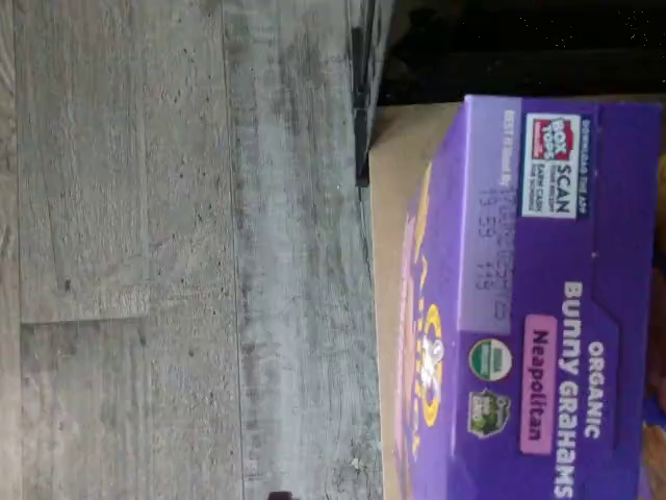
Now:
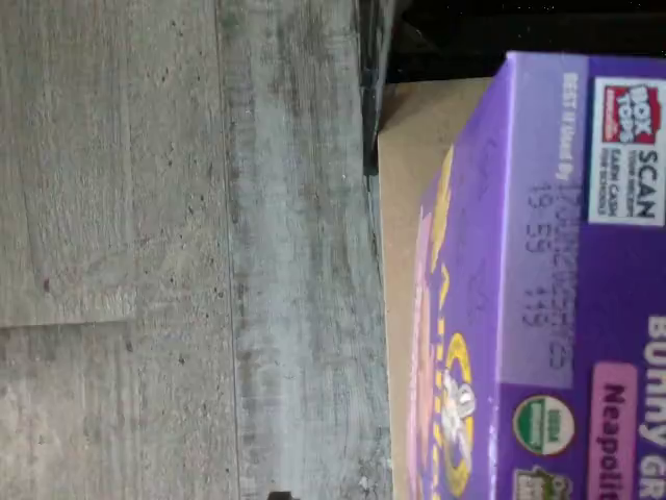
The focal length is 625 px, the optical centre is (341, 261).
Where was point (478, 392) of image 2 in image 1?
[445, 341]
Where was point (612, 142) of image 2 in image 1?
[538, 159]
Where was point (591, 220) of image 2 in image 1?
[524, 214]
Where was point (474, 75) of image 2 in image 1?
[452, 100]
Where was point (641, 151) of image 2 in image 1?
[559, 165]
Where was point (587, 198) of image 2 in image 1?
[521, 198]
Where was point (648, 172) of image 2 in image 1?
[564, 180]
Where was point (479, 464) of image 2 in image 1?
[446, 393]
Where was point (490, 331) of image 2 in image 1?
[454, 295]
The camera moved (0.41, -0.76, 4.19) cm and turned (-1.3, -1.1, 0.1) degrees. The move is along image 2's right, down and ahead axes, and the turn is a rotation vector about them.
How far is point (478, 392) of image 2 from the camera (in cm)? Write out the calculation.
In image 1: (445, 341)
Lens distortion: small
With the camera's turn undone = (445, 341) rotated by (1.3, 1.1, -0.1) degrees = (457, 327)
Parallax in y = 327 - 392 = -65 px
Pixels from centre = 327 - 261 = 66 px
Depth = (focal length * move down - pixels from centre * move ahead) / parallax = (625 * (-0.76) - 66 * 4.19) / (-65) = (-475 - 276.54) / (-65) = -751.54 / (-65) = 11.6 cm
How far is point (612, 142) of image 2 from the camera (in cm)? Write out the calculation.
In image 1: (538, 159)
Lens distortion: small
With the camera's turn undone = (538, 159) rotated by (1.3, 1.1, -0.1) degrees = (552, 143)
Parallax in x = 552 - 612 = -60 px
Pixels from centre = 552 - 341 = 211 px
Depth = (focal length * move right - pixels from centre * move ahead) / parallax = (625 * 0.41 - 211 * 4.19) / (-60) = (256.25 - 884.09) / (-60) = -627.84 / (-60) = 10.5 cm
